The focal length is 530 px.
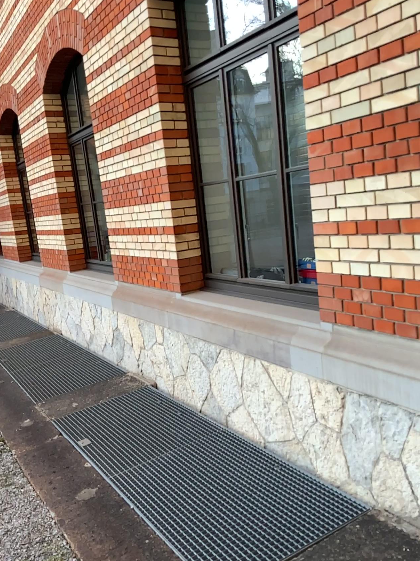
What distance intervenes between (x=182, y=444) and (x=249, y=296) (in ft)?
3.80

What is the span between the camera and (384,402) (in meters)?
2.59

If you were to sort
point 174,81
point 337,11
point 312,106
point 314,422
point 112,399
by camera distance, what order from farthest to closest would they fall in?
point 112,399
point 174,81
point 314,422
point 312,106
point 337,11

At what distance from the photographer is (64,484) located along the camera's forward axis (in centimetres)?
332

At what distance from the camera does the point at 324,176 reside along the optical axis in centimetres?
282

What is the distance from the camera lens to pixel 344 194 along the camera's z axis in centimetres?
271

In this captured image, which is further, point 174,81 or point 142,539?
point 174,81

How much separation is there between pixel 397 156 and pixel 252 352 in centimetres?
163

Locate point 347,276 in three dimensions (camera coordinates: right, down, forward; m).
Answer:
(0.72, -0.02, 2.81)

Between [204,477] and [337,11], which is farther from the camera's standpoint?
[204,477]

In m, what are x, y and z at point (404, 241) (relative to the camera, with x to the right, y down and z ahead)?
(0.89, -0.18, 2.44)

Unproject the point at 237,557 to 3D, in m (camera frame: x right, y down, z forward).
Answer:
(0.12, 1.27, 2.44)

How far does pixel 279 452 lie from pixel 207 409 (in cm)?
90

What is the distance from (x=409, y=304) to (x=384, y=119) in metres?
0.86

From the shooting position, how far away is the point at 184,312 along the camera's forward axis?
169 inches

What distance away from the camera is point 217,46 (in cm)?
389

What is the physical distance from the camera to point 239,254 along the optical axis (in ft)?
15.2

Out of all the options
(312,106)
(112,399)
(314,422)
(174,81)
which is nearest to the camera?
(312,106)

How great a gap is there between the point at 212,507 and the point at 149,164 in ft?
9.47

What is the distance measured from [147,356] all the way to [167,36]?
278 cm

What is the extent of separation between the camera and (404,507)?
2556 millimetres

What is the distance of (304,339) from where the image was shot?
3.09m
